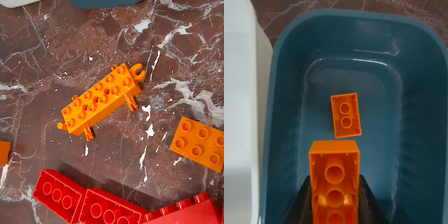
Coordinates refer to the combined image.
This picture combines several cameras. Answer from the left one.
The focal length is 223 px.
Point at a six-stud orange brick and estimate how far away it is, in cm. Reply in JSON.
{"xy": [201, 143], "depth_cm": 19.8}
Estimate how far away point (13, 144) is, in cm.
32.3
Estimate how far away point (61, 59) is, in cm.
31.9
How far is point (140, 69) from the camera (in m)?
0.262
